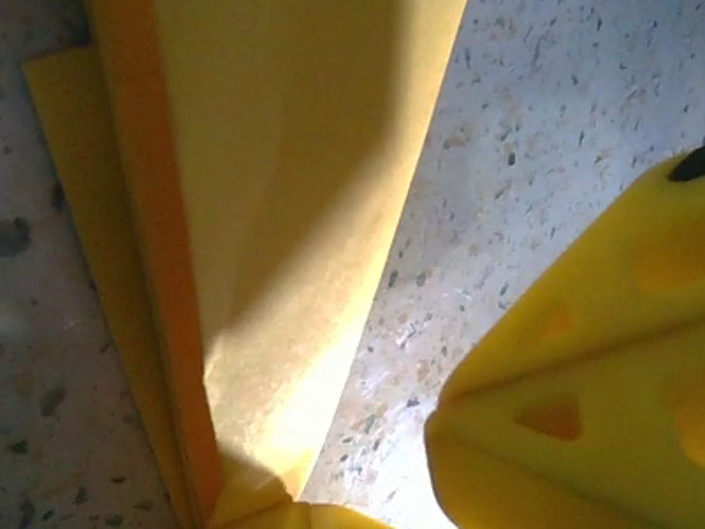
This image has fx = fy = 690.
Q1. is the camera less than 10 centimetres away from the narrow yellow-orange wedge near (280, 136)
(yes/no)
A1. Yes.

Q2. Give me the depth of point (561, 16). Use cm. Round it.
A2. Roughly 11 centimetres.

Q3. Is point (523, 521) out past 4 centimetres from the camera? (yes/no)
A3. Yes.

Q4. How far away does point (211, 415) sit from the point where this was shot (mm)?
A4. Roughly 75 millimetres.

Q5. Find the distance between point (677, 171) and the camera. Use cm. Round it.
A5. Roughly 8 centimetres.

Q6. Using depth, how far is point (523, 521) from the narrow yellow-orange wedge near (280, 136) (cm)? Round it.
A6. Roughly 4 centimetres.

